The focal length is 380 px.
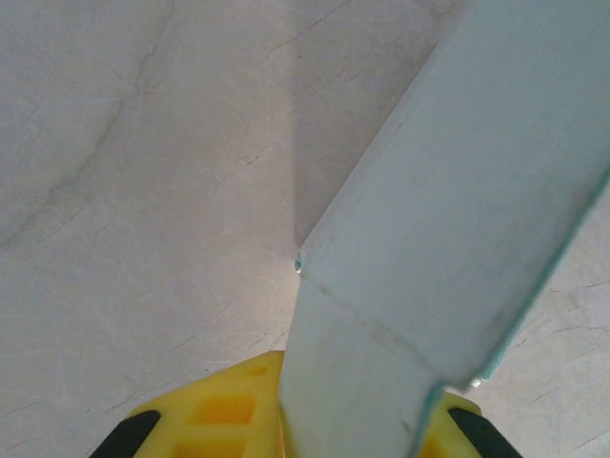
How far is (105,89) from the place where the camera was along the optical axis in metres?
0.201

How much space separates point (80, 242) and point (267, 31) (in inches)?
6.07

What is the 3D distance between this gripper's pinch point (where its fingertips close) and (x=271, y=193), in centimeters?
12.9

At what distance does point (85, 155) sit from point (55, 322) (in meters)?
0.091

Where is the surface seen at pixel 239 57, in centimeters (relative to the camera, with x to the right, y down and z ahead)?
(-3.3, -9.5, 20.6)

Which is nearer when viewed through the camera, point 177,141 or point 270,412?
point 270,412

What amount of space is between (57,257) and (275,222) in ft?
0.389

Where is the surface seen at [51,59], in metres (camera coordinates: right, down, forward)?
(-0.133, -0.091, 0.199)

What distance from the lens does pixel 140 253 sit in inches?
7.97

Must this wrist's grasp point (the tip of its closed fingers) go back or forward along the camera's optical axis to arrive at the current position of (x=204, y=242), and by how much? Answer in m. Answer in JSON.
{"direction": "forward", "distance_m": 0.112}

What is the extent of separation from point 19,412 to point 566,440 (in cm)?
31.1

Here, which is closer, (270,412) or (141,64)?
(270,412)

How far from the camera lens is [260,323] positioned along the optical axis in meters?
0.207

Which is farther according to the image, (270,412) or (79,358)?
(79,358)

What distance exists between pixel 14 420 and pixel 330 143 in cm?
22.6

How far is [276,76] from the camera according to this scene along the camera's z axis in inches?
8.17

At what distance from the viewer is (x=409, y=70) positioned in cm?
21.3

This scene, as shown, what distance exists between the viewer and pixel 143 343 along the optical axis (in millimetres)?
203

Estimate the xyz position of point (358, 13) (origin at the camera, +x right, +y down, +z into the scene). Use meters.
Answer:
(0.034, -0.123, 0.211)

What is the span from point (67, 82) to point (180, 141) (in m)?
0.068

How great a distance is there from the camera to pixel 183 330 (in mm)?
204

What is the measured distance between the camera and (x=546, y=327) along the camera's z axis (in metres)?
0.220

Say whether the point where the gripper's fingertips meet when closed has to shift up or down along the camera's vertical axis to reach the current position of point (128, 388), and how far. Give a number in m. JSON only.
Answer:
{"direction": "down", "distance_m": 0.051}

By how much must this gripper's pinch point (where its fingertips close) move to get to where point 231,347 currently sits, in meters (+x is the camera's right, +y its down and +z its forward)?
(-0.039, 0.030, 0.113)

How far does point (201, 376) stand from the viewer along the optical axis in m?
0.205
